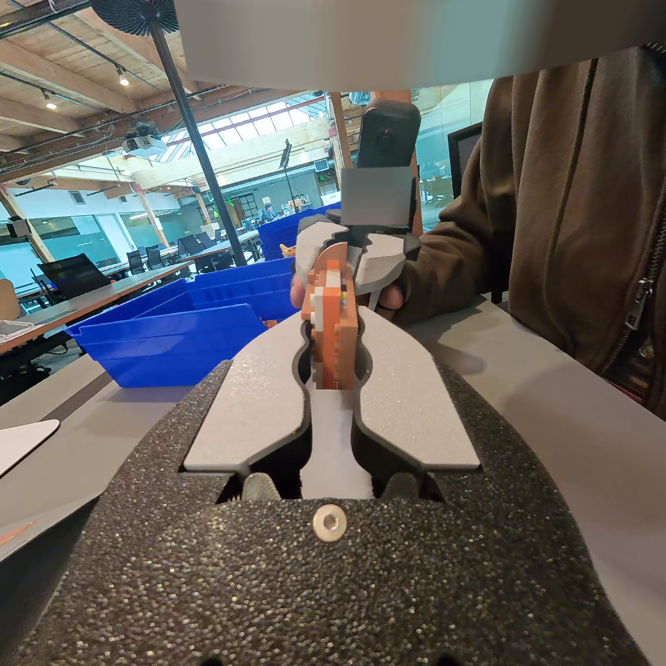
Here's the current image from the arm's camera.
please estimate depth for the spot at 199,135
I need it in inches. approx. 53.9 in
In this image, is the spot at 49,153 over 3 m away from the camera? yes
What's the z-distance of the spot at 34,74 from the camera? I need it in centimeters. approx. 338.4 cm
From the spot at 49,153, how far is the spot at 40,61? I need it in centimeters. approx. 202.0 cm
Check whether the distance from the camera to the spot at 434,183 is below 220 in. yes
